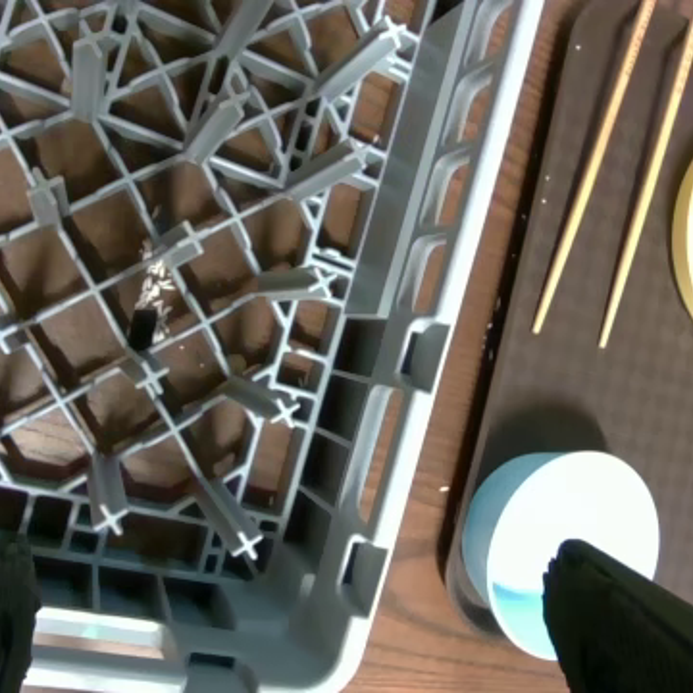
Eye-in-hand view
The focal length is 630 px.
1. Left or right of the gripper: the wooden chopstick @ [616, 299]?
right
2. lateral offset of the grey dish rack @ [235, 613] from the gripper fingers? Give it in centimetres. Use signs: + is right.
-2.7
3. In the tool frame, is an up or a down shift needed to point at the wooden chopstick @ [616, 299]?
down
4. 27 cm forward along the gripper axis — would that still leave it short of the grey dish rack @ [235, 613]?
no
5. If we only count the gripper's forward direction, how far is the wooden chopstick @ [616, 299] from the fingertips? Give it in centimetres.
30.7
